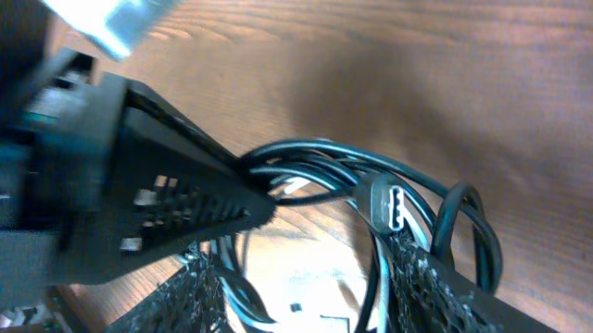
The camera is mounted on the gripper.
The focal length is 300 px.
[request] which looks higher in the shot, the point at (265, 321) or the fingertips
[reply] The fingertips
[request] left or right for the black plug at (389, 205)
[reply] Right
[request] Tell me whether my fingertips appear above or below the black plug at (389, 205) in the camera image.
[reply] Below
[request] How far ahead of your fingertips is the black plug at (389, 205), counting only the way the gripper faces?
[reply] 0.5 in
